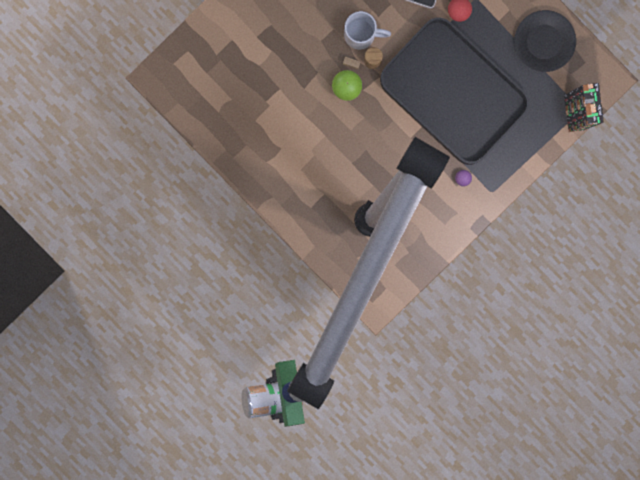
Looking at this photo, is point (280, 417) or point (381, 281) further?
point (381, 281)

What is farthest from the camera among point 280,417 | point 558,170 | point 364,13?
point 558,170

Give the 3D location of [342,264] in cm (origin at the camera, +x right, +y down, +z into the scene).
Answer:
(5.4, 5.9, 243.2)

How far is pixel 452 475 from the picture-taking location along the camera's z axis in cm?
307.1

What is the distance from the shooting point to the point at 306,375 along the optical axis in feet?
6.14

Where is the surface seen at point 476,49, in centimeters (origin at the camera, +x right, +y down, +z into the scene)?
(36.9, -44.9, 238.9)

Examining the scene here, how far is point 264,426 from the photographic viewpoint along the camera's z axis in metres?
3.07

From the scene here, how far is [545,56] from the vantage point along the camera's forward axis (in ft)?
7.95

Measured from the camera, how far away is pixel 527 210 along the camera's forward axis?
120.68 inches

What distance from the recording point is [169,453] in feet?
10.07

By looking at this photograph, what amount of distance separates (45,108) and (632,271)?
1841 mm

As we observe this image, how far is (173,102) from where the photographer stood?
2.43 meters

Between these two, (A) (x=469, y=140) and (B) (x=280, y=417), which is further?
(A) (x=469, y=140)

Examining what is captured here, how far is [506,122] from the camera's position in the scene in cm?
242.6

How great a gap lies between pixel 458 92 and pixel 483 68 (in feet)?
0.27

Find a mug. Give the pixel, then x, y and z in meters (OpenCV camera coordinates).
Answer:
(362,30), at (0.102, -0.501, 2.425)

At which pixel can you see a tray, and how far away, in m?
[454,91], 2.425 m

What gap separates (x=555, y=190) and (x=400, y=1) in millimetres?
923

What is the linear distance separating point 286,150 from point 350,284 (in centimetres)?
71.7
